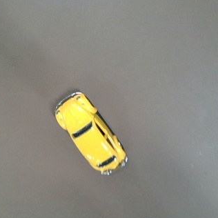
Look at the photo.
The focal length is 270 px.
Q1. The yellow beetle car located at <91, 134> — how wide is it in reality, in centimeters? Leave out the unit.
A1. 4.7

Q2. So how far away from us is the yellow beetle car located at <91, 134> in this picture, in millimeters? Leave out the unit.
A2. 313

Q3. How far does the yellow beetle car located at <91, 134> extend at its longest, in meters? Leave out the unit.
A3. 0.109

